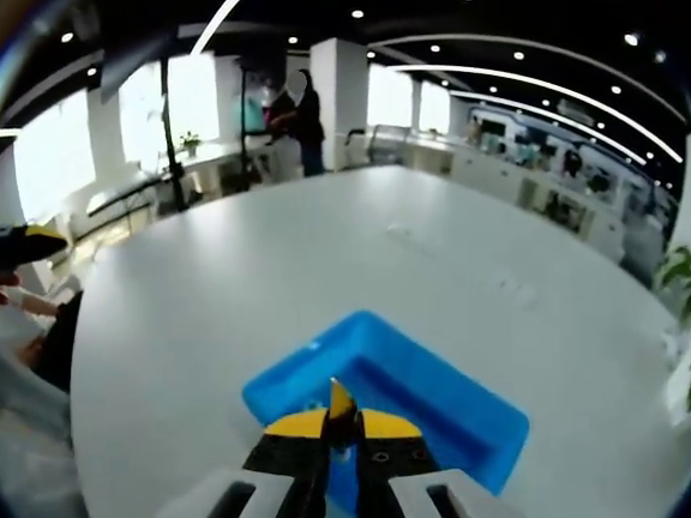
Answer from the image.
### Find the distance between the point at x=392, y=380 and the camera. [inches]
7.9in.

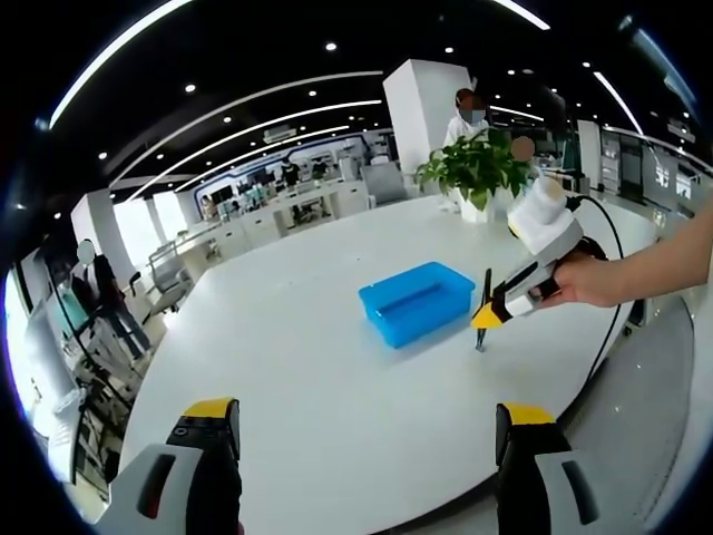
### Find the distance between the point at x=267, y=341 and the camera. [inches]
16.8in.

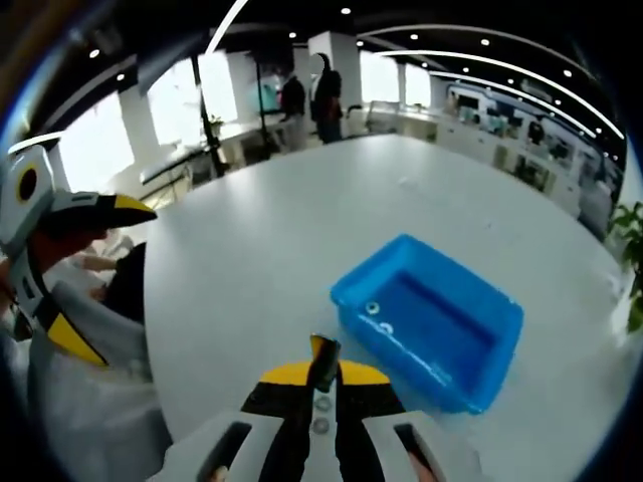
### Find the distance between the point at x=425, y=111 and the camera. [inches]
132.3in.

